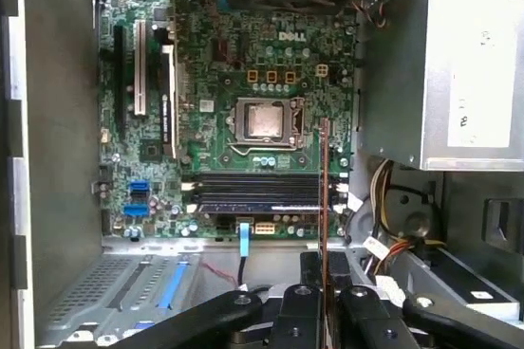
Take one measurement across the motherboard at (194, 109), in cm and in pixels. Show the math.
True size: about 24.6 cm
Endpoints: (100, 107), (352, 113)
Size in the image = sqrt((352 - 100)^2 + (113 - 107)^2) = 252 px
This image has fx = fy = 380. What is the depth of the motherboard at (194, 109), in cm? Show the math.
Distance = focal length * true size / size in the image = 380 * 24.6 / 252 = 37.1 cm
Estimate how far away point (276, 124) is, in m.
0.370
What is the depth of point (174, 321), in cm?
9.5
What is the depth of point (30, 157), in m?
0.255
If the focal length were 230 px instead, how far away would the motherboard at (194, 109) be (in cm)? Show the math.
Distance = focal length * true size / size in the image = 230 * 24.6 / 252 = 22.5 cm
